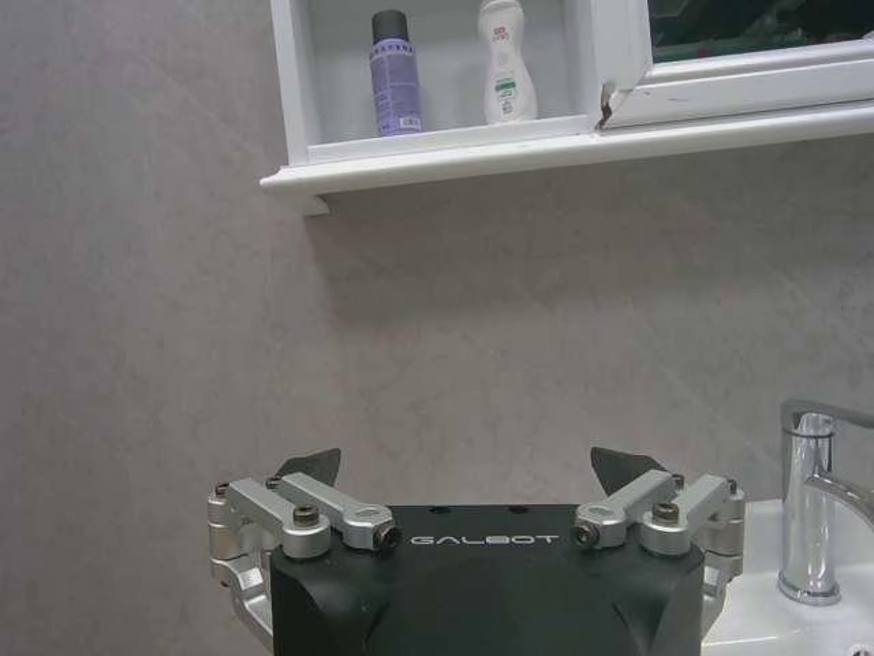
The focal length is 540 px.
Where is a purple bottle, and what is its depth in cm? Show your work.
Position in the image: (392, 67)
Endpoints: (371, 74), (417, 70)
Apparent span = √((417 - 371)² + (74 - 70)²) = 46 px
Real span ≈ 4.3 cm
Depth = focal length · real span / apparent span = 540 · 4.3 / 46 = 50.5 cm
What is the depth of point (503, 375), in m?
0.597
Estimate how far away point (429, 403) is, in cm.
60.2
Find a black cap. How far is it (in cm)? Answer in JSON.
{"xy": [389, 23], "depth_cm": 49.9}
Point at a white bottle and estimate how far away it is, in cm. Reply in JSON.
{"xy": [511, 96], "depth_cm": 49.6}
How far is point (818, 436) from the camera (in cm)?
49.7
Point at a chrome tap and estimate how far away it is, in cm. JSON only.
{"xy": [811, 488], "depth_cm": 50.4}
